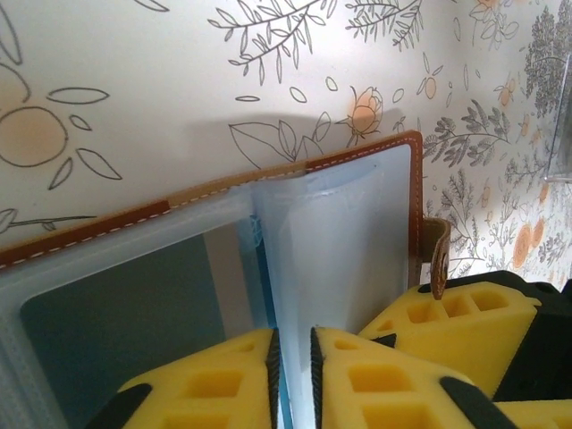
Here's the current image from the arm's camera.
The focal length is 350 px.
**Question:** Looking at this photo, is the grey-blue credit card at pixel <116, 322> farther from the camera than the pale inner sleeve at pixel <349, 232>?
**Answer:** no

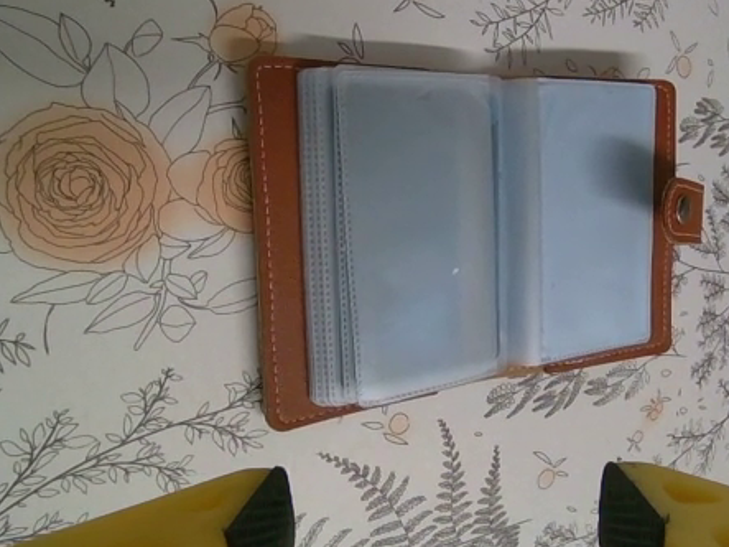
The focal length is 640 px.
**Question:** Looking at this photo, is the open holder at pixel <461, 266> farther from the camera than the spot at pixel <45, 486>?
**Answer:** yes

